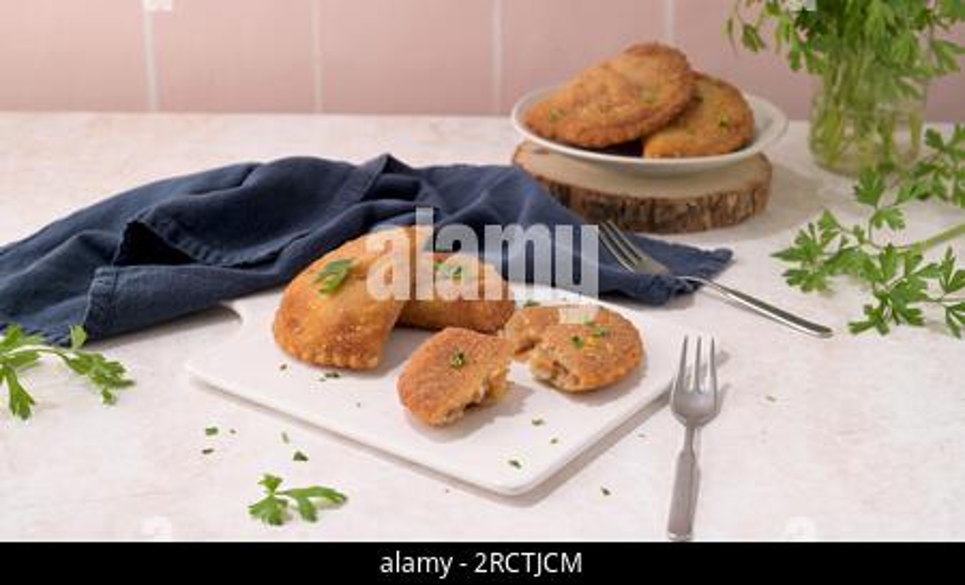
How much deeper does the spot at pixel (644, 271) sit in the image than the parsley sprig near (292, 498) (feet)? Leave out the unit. 0.7
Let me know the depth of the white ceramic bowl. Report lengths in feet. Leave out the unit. 4.4
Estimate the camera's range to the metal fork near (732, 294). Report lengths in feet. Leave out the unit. 4.0
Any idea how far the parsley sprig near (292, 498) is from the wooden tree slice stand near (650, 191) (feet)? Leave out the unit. 1.3
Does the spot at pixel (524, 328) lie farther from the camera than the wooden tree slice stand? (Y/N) N
